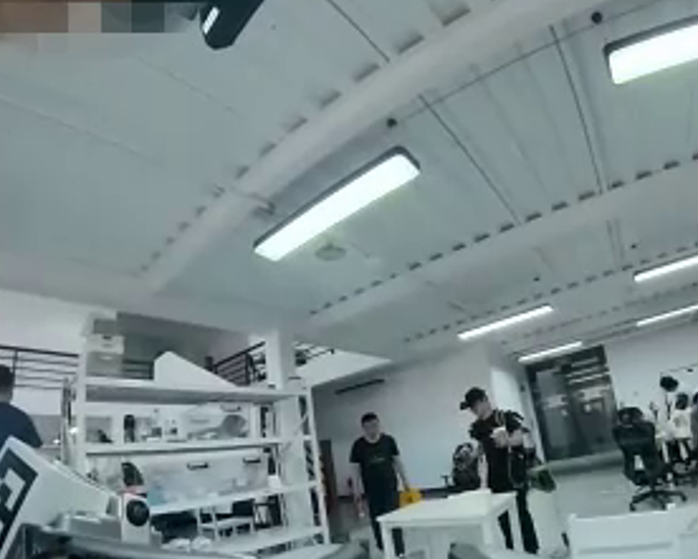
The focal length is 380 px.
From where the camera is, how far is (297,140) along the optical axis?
207.9cm

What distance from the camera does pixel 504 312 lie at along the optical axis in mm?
4714

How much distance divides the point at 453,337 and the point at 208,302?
2.943 metres

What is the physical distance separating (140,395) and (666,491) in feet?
17.736

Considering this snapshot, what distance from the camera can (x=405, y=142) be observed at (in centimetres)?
229.6

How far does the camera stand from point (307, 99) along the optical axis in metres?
1.966

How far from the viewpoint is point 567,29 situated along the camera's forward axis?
1.563 meters

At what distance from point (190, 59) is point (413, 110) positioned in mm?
1135

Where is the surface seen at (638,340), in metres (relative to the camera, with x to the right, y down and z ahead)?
(3.774, 0.655, 4.071)

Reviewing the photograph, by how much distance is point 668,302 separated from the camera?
393.2 centimetres

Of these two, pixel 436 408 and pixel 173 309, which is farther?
pixel 436 408

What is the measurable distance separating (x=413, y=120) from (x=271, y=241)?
1.106 meters

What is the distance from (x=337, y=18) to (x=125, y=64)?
3.150 ft

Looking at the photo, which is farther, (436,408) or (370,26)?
(436,408)

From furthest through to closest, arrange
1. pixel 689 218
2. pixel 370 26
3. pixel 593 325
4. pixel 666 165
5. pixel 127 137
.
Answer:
1. pixel 593 325
2. pixel 689 218
3. pixel 666 165
4. pixel 127 137
5. pixel 370 26

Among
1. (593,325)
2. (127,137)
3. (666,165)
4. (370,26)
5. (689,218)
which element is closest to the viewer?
(370,26)

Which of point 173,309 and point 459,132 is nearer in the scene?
point 459,132

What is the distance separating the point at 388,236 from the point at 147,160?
1.861 m

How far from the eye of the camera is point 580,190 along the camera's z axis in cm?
274.1

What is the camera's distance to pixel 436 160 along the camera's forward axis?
244.2 centimetres

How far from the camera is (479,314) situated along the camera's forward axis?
4.813 metres

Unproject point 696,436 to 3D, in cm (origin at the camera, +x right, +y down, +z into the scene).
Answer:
(414.7, 170.9, 313.0)

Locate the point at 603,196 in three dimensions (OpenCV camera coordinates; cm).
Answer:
(201.1, -76.3, 270.4)
